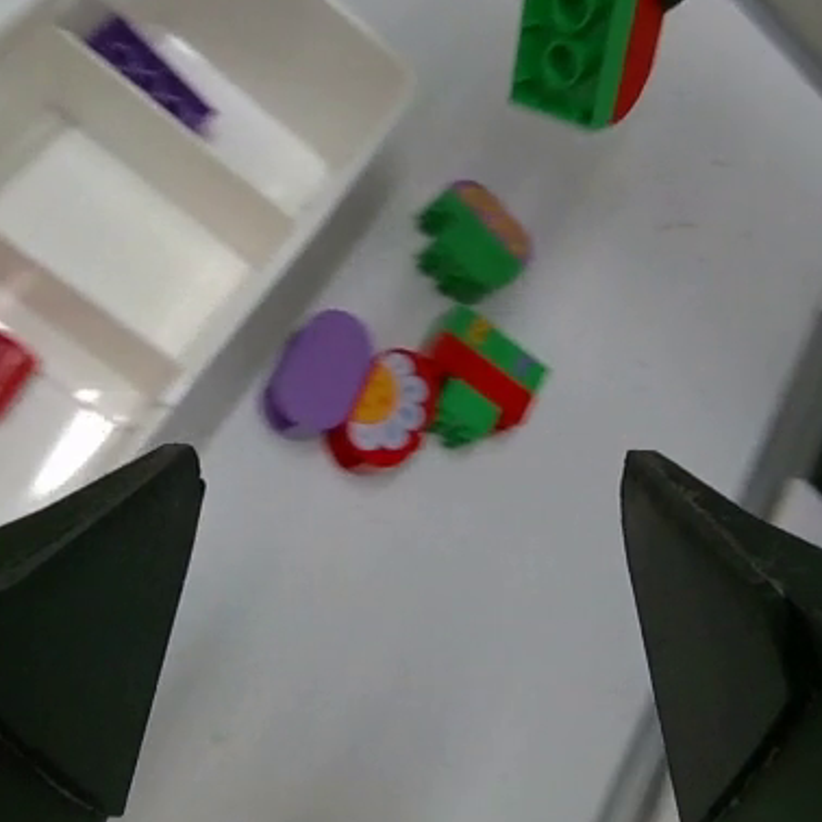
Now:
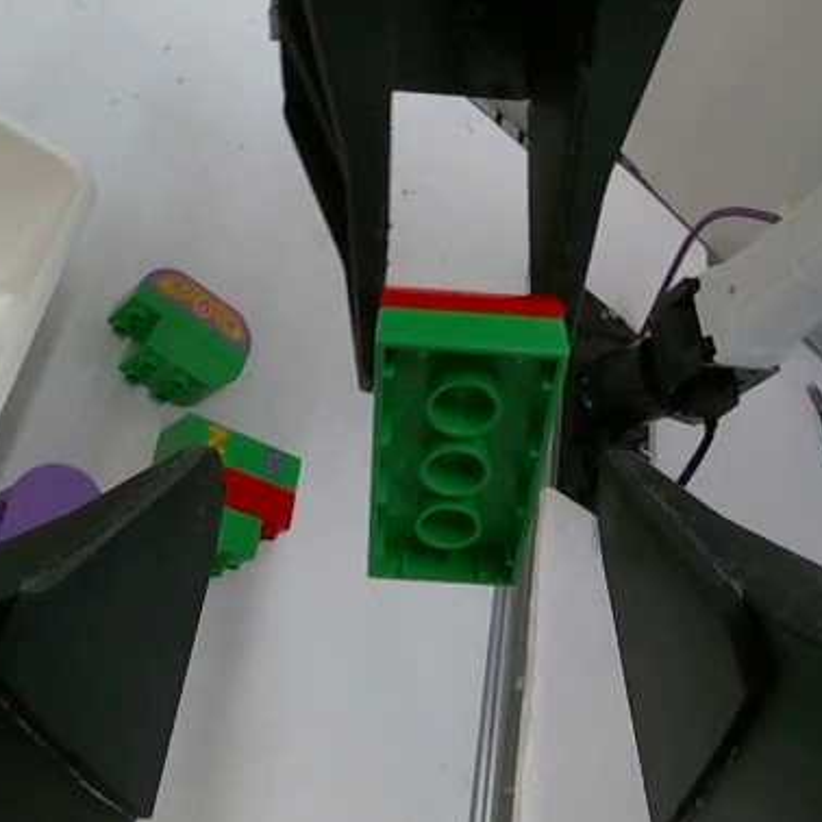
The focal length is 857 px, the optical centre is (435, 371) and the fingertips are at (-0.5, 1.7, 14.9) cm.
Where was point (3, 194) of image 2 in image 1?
[351, 89]
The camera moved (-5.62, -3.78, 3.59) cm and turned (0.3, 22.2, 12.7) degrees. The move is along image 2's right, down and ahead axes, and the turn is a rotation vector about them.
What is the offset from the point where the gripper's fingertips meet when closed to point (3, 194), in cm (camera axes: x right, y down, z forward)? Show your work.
Match in image 1: (351, 89)
Lens distortion: small
Corrected for the turn = (351, 89) rotated by (-0.3, -22.2, -12.7) degrees = (-86, 124)
Parallax in x = -86 − 3 = -89 px
Pixels from centre = -86 − 435 = -521 px
Depth = (focal length × move right − pixels from centre × move ahead) ÷ parallax = (857 × (-5.62) − (-521) × 3.59) ÷ (-89) = (-4816.34 − (-1870.39)) ÷ (-89) = -2945.95 ÷ (-89) = 33.1 cm
Right of the camera ≈ -16.9 cm
Down from the camera ≈ -6.9 cm
Offset = (right, down, depth) − fingertips = (-16.9, -6.9, 33.1) − (-0.5, 1.7, 14.9) = (-16.4, -8.6, 18.2) cm
Would closing now pinch that exact spot? no
